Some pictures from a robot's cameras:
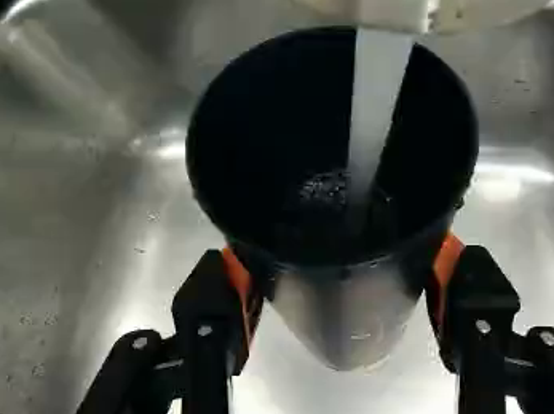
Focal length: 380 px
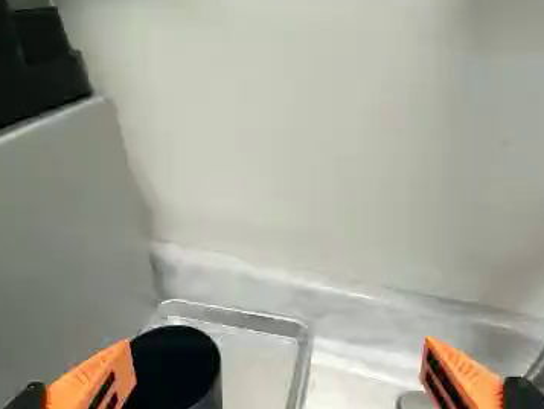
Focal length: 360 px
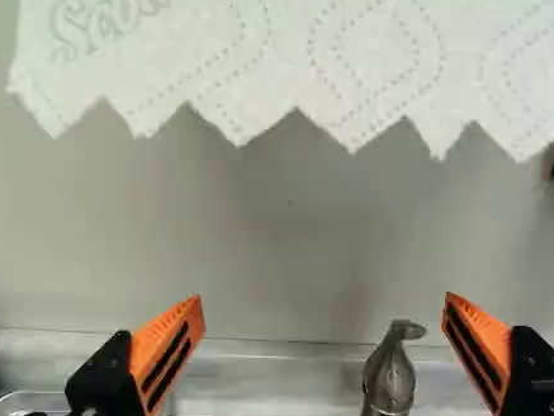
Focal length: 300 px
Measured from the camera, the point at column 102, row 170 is 32.3cm away.
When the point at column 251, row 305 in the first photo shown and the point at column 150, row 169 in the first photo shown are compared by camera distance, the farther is the point at column 150, row 169 in the first photo shown.
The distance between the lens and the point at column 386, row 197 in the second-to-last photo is 42.2cm.
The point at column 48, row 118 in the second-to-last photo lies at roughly 30.4cm from the camera.
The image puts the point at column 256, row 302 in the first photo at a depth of 15.9cm.
